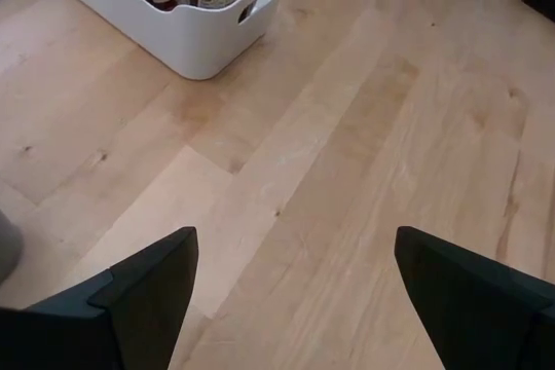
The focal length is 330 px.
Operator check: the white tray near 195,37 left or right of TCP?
Left, that's it.
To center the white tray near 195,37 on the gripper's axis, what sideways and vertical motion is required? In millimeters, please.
The gripper should go 61mm left and 77mm up.
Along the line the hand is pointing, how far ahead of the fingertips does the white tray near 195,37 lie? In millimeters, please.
I'd say 174mm.
